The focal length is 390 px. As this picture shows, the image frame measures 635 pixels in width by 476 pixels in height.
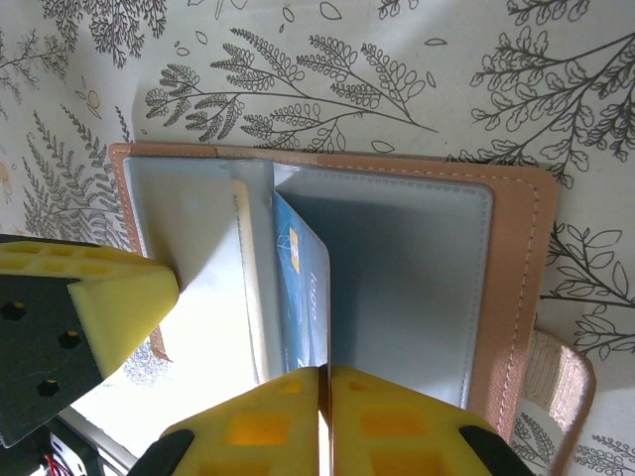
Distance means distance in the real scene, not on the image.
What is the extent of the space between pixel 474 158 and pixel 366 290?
0.157 ft

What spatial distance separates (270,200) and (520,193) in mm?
72

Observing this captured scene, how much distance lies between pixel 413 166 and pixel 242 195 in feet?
0.179

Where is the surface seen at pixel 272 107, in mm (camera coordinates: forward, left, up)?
(118, 15, 40)

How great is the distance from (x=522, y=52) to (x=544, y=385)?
82 millimetres

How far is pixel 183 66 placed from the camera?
132mm

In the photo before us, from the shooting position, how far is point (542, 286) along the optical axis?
93 millimetres

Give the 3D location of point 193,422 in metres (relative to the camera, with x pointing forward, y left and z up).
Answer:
(0.066, 0.022, -0.032)

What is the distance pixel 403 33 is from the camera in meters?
0.091

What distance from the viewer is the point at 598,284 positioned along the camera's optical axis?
0.284 ft

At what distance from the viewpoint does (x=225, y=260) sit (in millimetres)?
138

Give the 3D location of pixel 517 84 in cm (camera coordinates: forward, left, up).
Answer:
(8.3, -4.2, 3.3)

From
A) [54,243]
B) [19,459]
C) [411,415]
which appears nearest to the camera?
[411,415]

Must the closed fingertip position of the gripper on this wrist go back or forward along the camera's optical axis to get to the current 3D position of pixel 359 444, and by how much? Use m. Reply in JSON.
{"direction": "back", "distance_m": 0.035}

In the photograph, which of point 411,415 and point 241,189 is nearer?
point 411,415

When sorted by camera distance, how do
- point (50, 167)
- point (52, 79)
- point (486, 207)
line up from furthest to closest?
point (50, 167), point (52, 79), point (486, 207)

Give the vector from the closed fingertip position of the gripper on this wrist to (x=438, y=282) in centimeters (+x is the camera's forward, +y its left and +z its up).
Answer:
(0.9, -3.0, 2.4)

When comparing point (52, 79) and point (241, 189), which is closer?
point (241, 189)

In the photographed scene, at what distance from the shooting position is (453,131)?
93 mm

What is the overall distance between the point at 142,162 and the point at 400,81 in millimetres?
100

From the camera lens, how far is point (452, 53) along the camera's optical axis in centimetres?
8.7

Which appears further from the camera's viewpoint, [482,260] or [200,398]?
[200,398]

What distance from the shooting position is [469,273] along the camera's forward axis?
9.7 centimetres

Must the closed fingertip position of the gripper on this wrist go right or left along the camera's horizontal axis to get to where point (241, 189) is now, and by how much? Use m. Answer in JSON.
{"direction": "left", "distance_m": 0.026}

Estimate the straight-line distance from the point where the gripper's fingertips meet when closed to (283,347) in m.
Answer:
0.054

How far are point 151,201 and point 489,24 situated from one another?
0.412 feet

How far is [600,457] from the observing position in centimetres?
9.9
